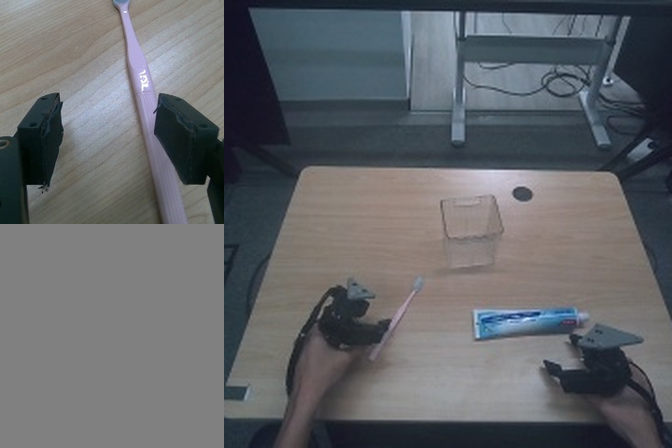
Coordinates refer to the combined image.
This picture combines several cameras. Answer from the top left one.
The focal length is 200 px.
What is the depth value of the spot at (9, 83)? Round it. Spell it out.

Five inches.

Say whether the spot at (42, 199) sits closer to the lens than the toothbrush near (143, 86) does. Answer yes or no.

Yes.

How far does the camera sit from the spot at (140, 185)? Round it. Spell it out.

Five inches.

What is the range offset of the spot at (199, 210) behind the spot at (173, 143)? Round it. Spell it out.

One inch.

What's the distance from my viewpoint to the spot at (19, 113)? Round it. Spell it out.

Five inches.

